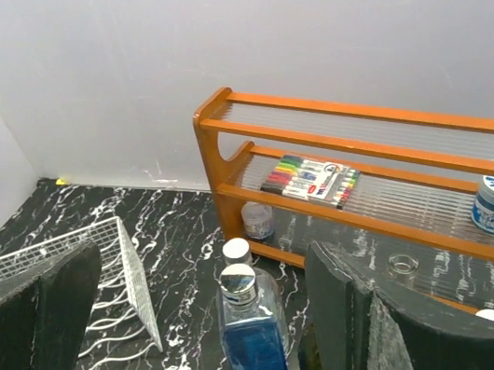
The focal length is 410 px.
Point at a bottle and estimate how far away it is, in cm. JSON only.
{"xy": [249, 302], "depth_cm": 36.9}
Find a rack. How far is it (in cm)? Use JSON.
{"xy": [419, 153], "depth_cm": 47.8}
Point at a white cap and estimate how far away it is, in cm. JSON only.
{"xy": [236, 251], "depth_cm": 49.7}
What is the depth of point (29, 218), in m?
1.024
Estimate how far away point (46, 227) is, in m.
0.981
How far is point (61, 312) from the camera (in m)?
0.113
